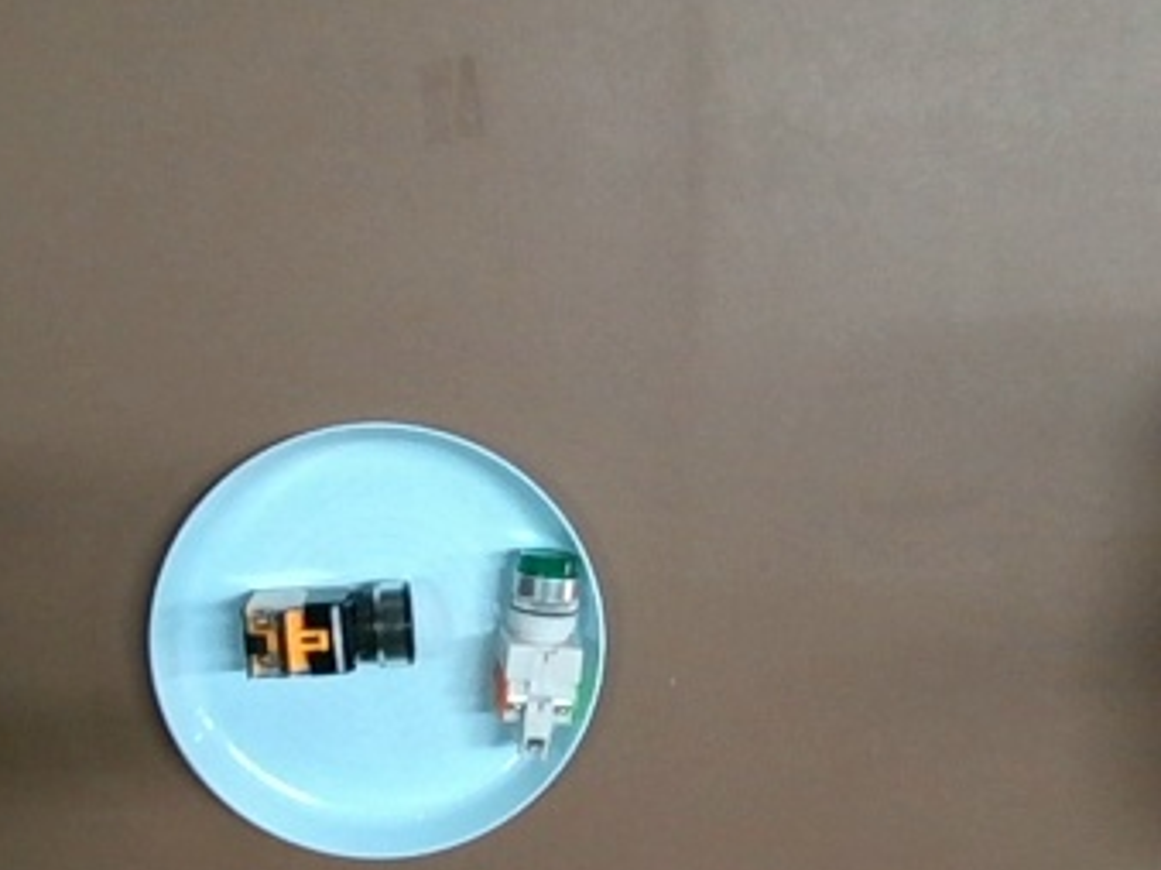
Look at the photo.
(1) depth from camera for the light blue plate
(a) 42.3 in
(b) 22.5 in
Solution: (b) 22.5 in
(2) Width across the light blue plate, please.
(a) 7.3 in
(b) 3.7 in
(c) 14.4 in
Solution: (a) 7.3 in
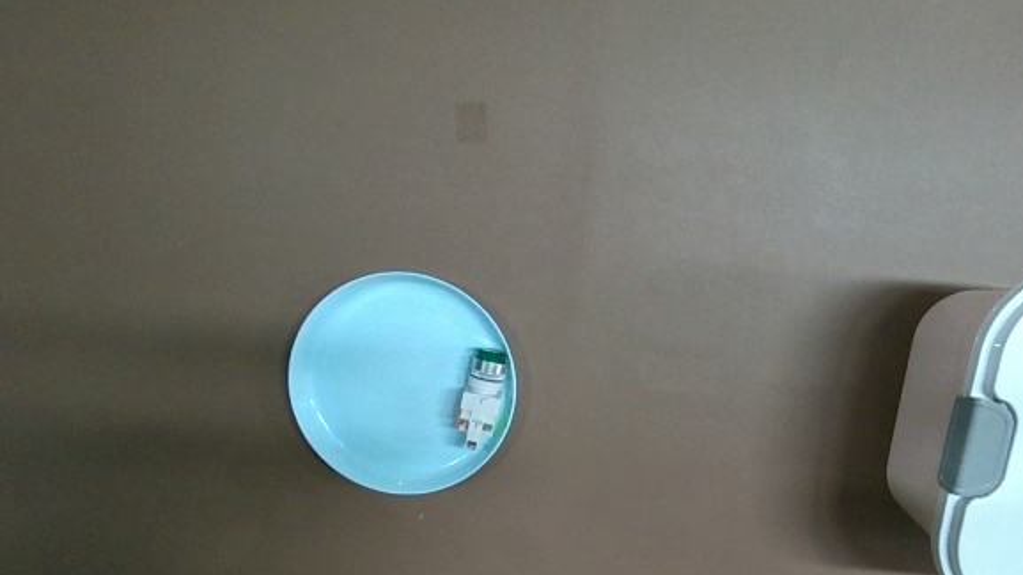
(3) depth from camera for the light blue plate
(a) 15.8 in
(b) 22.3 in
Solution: (b) 22.3 in
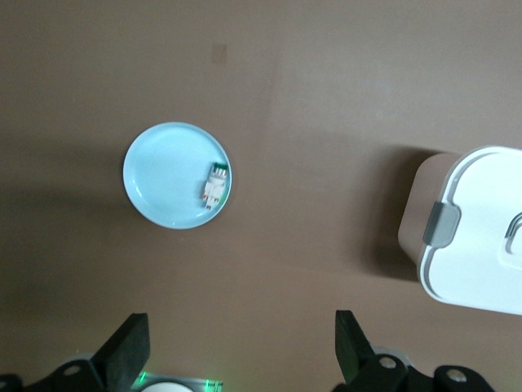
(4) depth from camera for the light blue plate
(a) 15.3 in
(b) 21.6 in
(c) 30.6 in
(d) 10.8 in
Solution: (b) 21.6 in
